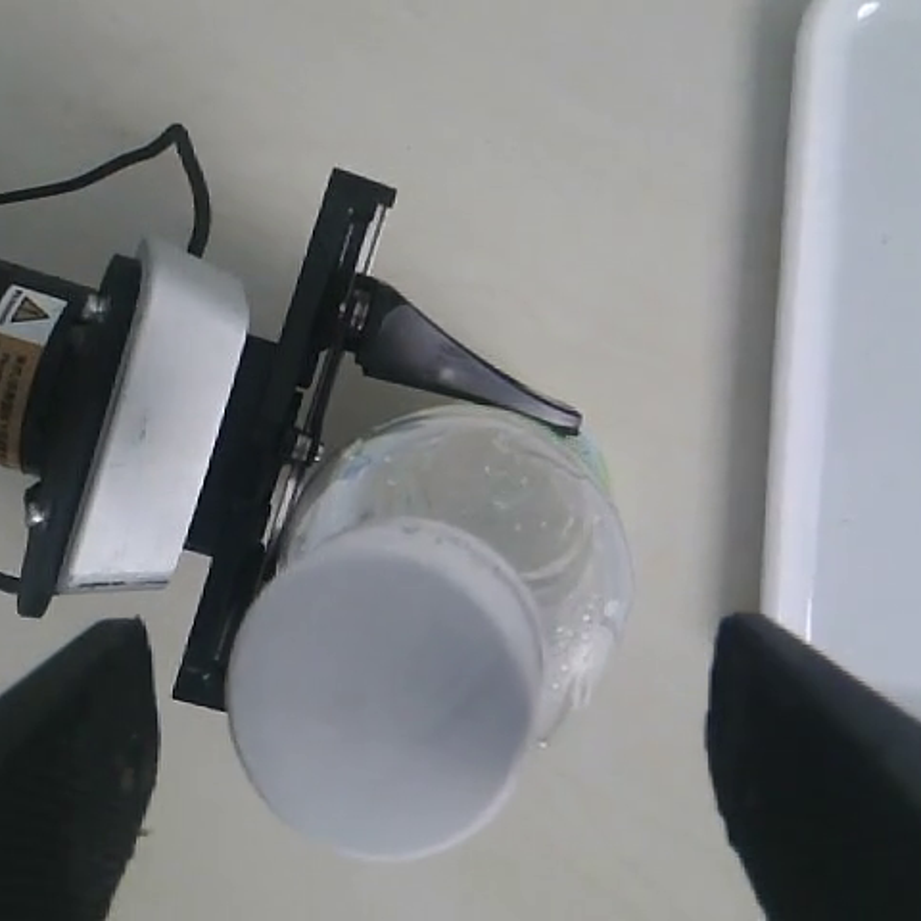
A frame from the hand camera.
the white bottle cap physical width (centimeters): 3.8
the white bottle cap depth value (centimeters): 11.4
